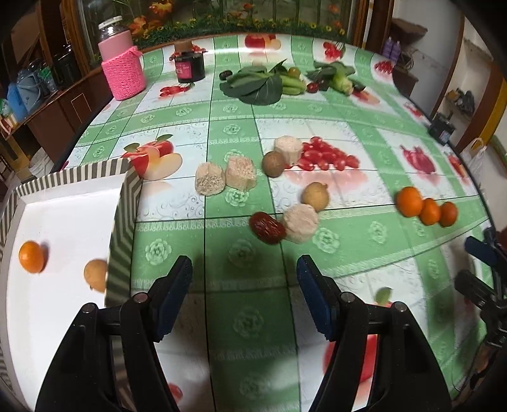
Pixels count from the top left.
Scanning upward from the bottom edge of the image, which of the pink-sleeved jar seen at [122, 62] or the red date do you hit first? The red date
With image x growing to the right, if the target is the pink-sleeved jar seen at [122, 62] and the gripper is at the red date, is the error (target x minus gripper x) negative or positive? Negative
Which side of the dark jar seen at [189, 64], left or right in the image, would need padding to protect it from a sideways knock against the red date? Right
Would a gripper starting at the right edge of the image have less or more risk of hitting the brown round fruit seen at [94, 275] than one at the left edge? Less
